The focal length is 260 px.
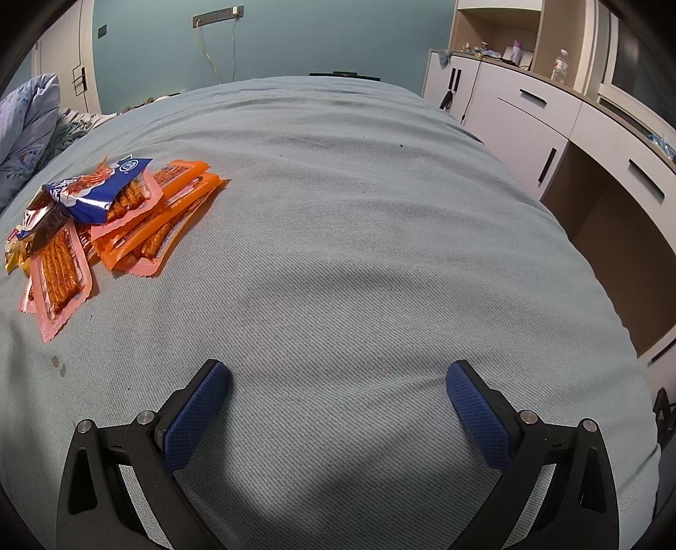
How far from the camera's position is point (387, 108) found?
37.2 cm

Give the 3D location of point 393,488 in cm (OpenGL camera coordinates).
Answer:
(2.2, -7.8, -7.7)

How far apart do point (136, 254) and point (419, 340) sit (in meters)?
0.18

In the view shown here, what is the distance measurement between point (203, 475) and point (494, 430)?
0.11 m

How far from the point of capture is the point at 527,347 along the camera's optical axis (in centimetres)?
11.8

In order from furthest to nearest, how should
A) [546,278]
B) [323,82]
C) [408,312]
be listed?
[323,82] > [546,278] > [408,312]

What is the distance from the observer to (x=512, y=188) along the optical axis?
23.7cm

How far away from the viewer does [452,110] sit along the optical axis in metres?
1.07

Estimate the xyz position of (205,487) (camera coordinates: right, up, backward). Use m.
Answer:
(-0.051, -0.078, -0.069)

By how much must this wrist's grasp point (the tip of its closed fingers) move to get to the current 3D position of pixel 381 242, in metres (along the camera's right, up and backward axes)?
(0.026, 0.063, -0.029)

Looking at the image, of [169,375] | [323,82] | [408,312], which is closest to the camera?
[169,375]

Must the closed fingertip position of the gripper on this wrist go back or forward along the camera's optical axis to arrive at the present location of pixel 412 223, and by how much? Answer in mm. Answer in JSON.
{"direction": "forward", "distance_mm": 44}

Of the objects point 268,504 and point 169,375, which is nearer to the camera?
point 268,504

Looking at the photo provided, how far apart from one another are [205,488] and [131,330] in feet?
0.29

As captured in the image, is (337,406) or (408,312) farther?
(408,312)

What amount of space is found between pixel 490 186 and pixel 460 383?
228mm

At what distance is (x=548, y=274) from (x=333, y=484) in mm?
204

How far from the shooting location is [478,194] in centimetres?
21.4

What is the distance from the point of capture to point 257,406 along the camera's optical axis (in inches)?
3.74

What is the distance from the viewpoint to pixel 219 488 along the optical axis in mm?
70

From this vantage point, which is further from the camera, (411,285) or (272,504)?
(411,285)

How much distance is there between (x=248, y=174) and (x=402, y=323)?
0.17 m

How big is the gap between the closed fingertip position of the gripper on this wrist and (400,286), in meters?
0.05

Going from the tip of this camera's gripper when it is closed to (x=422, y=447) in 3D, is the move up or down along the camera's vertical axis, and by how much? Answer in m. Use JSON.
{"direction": "down", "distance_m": 0.029}

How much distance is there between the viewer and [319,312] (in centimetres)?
12.5

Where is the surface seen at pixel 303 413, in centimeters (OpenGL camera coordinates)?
(-1.4, -5.1, -9.5)

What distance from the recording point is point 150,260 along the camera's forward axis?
13.5cm
